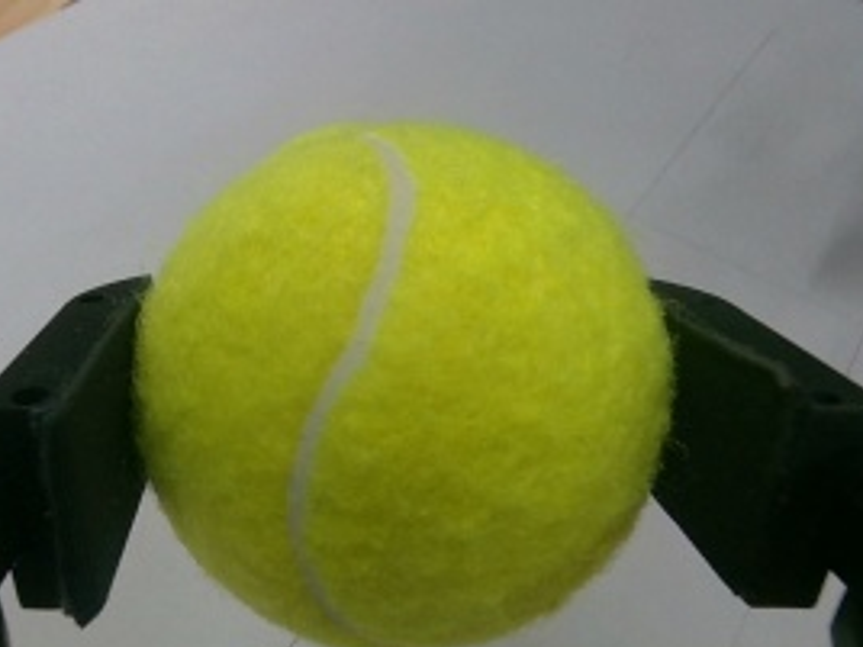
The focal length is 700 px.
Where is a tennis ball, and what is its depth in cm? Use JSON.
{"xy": [404, 355], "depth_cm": 7.3}
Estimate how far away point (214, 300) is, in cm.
8.1
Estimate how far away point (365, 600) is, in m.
0.081
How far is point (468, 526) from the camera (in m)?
0.076
